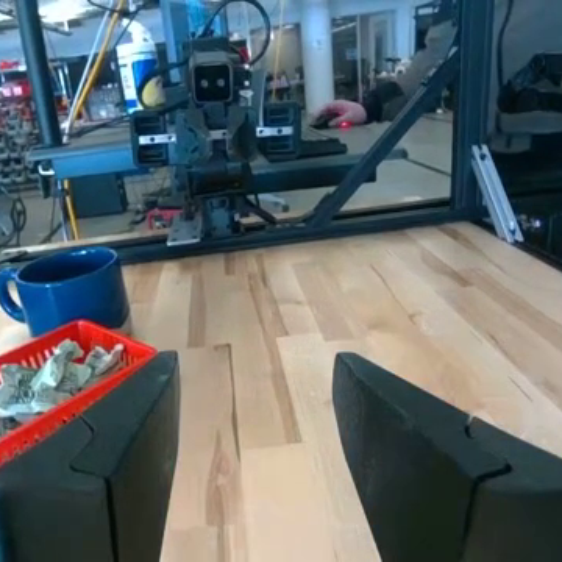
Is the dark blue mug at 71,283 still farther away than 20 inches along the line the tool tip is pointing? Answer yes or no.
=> No.
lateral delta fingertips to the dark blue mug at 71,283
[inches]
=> Should be 5.2 inches to the left.
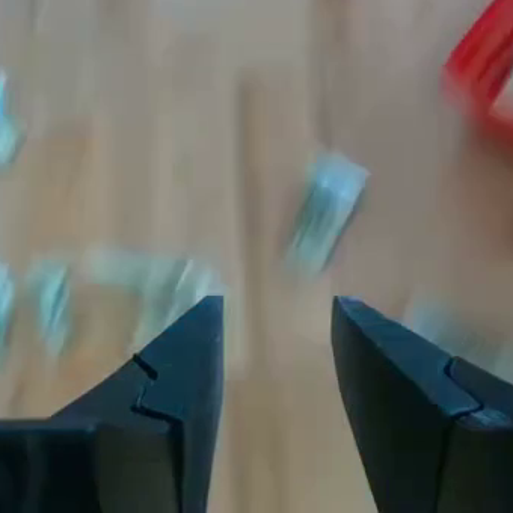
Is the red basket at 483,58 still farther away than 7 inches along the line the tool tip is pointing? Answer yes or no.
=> No.
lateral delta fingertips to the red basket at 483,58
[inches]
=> Should be 3.2 inches to the right.
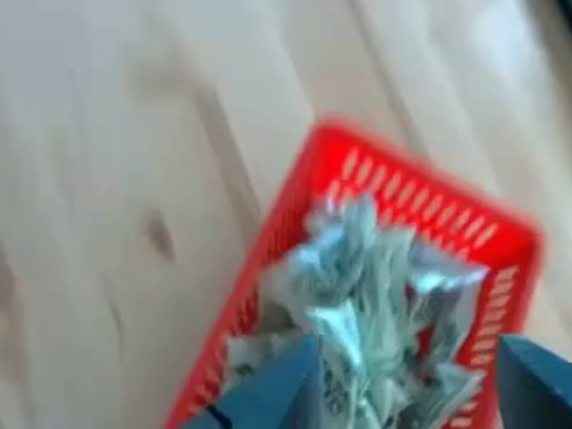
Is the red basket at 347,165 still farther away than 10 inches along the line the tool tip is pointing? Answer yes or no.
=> No.
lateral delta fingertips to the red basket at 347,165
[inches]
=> Should be 0.8 inches to the left.
